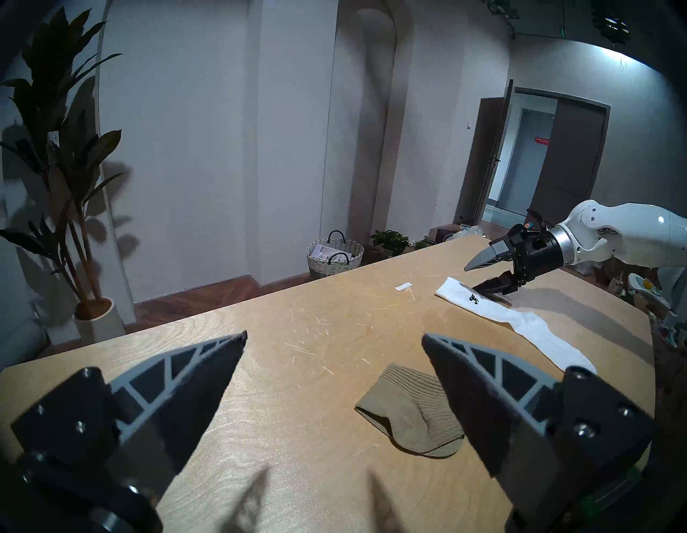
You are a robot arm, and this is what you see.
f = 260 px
checking depth order, the surface at (321, 392) or the surface at (486, 94) nearer the camera?
Options: the surface at (486, 94) | the surface at (321, 392)

the surface at (321, 392)

What is the Euclidean distance between the surface at (486, 94) and the surface at (268, 99)?
Options: 343 cm | 714 cm | 1484 cm | 165 cm

343 cm

depth of the surface at (291, 214)
Options: 51 cm | 181 cm | 96 cm

181 cm

